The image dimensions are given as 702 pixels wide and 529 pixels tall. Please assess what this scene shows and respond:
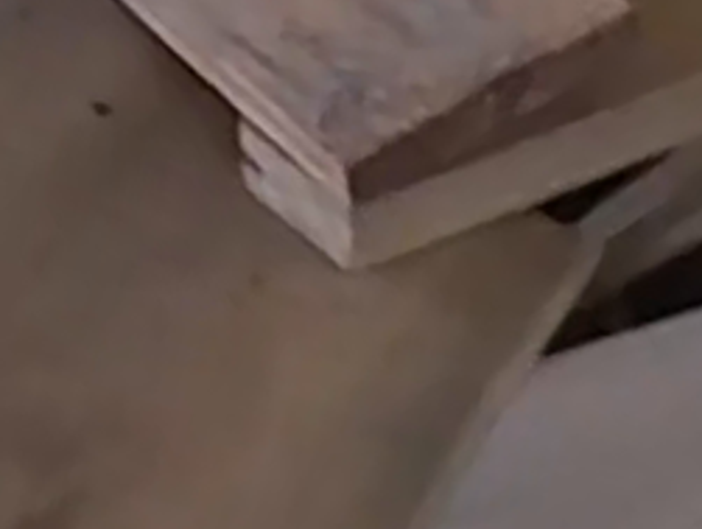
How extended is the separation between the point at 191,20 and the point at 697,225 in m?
0.204

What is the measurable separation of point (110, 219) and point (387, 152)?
0.381ft

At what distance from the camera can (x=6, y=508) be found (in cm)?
57.0

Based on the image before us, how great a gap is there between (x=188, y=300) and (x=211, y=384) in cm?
3.4

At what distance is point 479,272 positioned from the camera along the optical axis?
631mm

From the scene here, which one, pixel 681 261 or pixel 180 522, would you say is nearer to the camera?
pixel 180 522

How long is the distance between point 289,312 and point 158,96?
10.4cm

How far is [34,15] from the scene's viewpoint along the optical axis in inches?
26.76

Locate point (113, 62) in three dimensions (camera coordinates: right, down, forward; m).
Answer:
(-0.089, -0.075, 0.666)

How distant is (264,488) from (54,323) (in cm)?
9.6

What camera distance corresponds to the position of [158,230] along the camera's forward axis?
627mm

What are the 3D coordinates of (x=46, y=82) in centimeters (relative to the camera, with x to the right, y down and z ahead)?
(-11.3, -6.7, 66.2)

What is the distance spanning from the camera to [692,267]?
0.680 meters

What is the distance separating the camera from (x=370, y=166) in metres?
0.569

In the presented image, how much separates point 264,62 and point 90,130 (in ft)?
0.252

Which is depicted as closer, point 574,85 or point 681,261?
point 574,85

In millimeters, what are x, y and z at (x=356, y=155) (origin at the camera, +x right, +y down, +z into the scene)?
(2, -34, 566)

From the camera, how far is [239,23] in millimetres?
635

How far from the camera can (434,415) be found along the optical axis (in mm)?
592

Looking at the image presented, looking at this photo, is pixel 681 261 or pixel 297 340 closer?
pixel 297 340

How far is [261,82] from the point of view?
0.612 metres
